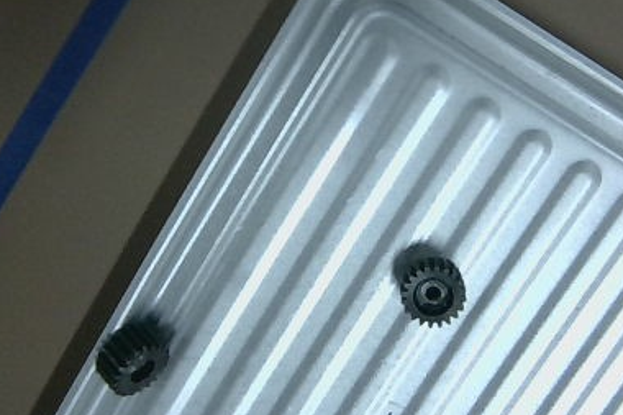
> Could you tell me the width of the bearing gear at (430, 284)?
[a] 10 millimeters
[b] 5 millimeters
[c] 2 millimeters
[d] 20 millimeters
d
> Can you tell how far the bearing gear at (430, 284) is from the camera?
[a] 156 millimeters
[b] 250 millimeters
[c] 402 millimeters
b
